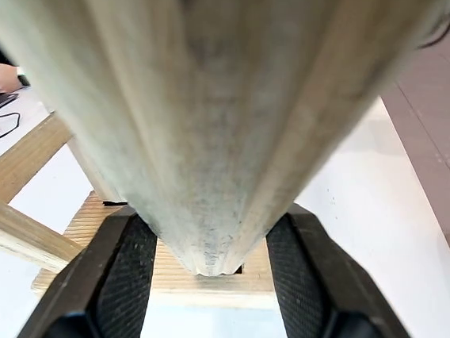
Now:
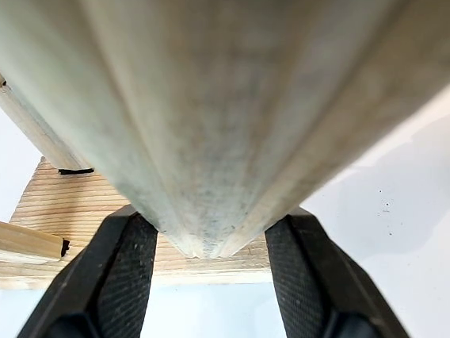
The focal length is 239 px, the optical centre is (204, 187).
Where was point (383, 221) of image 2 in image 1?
[330, 211]
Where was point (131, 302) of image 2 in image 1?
on the gripper
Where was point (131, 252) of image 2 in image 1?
on the gripper
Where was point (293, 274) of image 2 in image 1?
on the gripper
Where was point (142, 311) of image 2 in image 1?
on the gripper
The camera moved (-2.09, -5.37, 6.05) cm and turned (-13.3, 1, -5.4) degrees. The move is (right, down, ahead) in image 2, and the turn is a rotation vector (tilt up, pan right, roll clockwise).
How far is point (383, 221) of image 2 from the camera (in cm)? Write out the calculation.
Match in image 1: (330, 211)
Lens distortion: small
Without the rotation = (330, 211) rotated by (13.3, -1, 5.4) degrees = (324, 167)
Parallax in x = 324 - 383 = -59 px
Pixels from centre = 324 - 204 = 120 px
Depth = (focal length * move right - pixels from centre * move ahead) / parallax = (239 * (-2.09) - 120 * 6.05) / (-59) = (-499.51 - 726) / (-59) = -1225.51 / (-59) = 20.8 cm
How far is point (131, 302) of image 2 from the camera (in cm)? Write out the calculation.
Match in image 1: it moves with the camera, so can't triangulate
Depth ~ 6.8 cm
